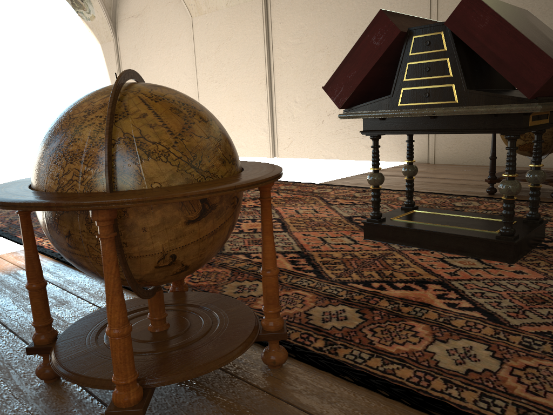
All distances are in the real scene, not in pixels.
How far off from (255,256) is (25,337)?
1.87m

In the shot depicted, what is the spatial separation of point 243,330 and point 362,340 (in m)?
0.69

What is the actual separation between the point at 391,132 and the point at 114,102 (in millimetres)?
2796

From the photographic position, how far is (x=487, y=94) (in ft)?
11.1

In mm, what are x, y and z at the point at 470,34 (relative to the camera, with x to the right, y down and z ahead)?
(1336, -1253, 3295)

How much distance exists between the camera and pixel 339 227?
196 inches

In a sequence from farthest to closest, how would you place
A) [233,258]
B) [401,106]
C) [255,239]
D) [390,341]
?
[255,239], [233,258], [401,106], [390,341]

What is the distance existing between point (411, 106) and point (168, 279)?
2.60 metres

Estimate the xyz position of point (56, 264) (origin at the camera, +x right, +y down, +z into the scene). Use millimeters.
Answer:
(-1976, 426, 4299)

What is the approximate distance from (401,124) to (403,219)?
0.91m

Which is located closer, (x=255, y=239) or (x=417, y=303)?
(x=417, y=303)

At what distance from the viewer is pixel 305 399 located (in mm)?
2093

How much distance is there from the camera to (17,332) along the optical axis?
2922 millimetres

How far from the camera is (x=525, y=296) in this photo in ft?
9.82

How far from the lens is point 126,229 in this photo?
69.8 inches

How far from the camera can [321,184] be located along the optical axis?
7.94 m

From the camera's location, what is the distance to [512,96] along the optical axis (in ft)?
10.7

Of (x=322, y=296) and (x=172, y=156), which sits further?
(x=322, y=296)

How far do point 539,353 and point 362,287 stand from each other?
1213 mm

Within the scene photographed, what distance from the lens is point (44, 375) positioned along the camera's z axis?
230 centimetres

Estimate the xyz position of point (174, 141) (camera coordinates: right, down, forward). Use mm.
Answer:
(-385, -285, 1813)

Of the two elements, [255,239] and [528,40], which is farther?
[255,239]

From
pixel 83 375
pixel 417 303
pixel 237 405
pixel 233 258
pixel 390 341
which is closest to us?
pixel 83 375
